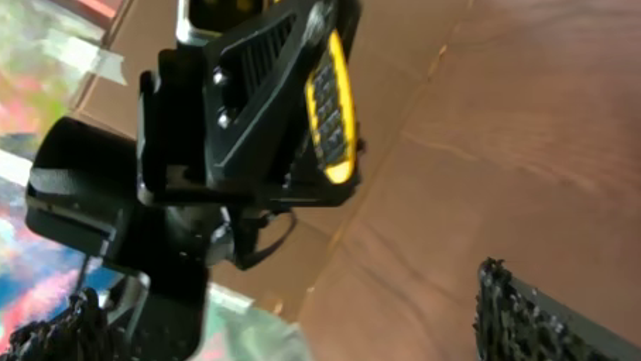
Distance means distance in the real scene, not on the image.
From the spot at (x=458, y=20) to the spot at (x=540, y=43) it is 0.282 meters.
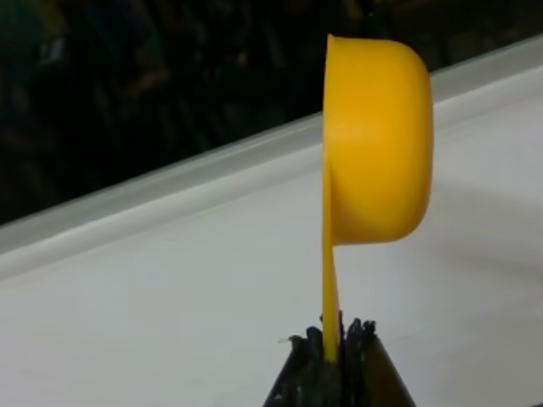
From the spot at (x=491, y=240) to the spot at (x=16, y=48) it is 0.981 meters.
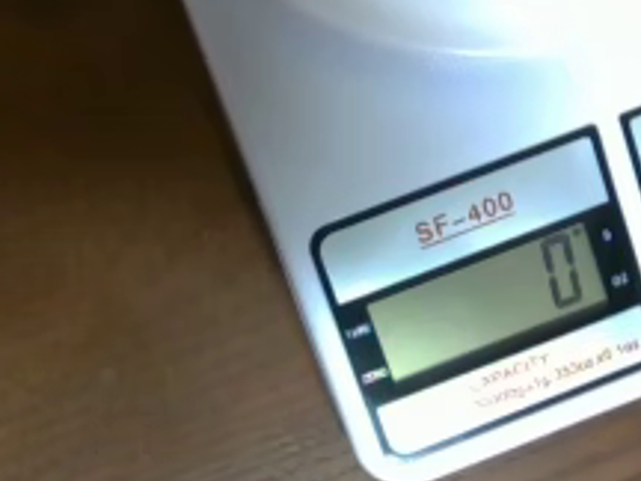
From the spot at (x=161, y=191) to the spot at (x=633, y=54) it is 0.109 meters.
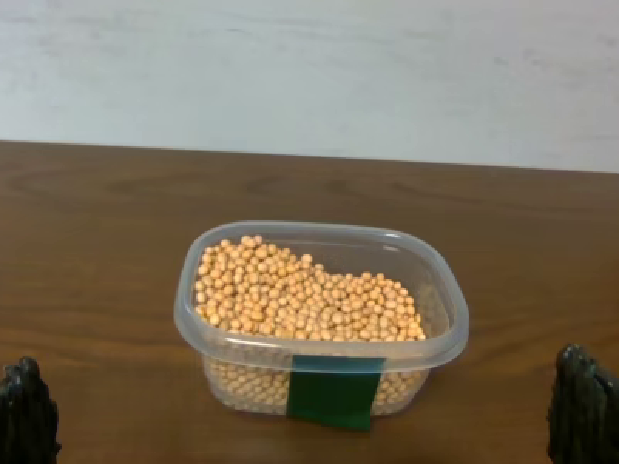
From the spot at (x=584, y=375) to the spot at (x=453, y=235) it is 0.418 meters.
